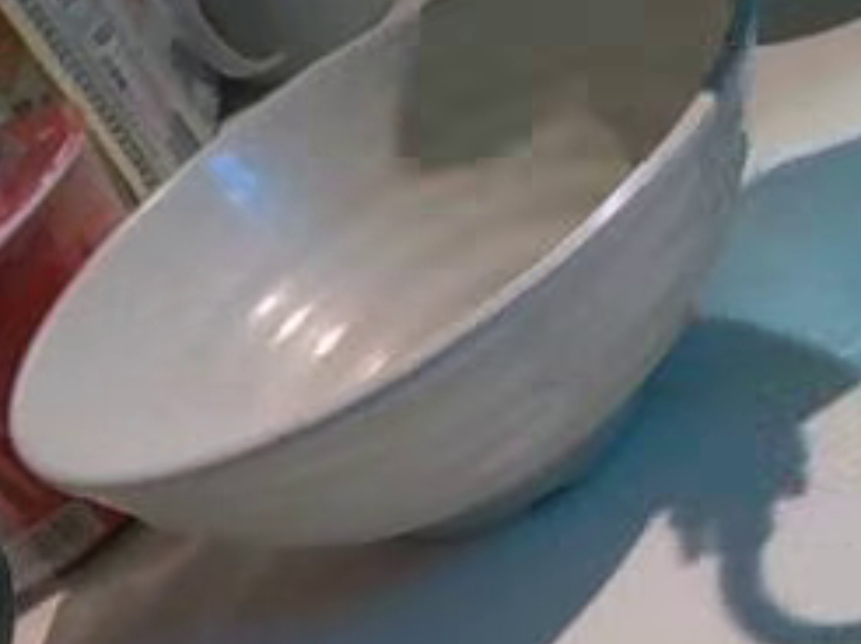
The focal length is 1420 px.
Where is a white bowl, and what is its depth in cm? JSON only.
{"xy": [383, 316], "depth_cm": 33.8}
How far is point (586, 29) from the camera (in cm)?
30.9
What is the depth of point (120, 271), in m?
0.335
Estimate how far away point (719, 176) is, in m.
0.234
